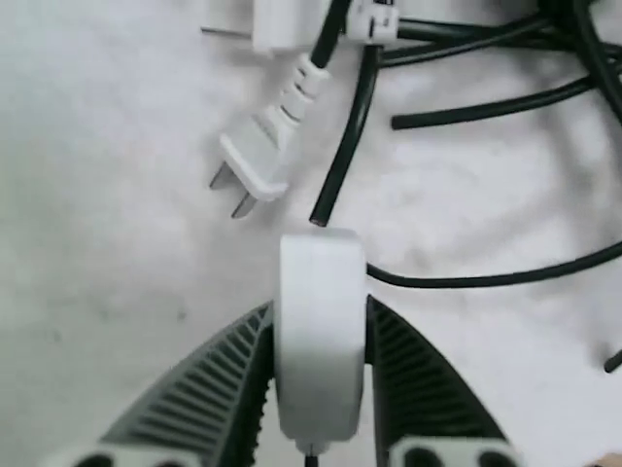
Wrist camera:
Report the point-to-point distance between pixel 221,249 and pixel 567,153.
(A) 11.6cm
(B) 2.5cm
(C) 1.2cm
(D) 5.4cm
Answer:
A
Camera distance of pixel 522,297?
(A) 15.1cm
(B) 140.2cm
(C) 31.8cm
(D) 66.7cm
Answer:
A
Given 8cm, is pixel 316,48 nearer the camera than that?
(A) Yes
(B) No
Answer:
B
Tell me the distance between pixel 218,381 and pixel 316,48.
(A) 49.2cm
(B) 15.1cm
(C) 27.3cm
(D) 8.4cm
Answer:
D
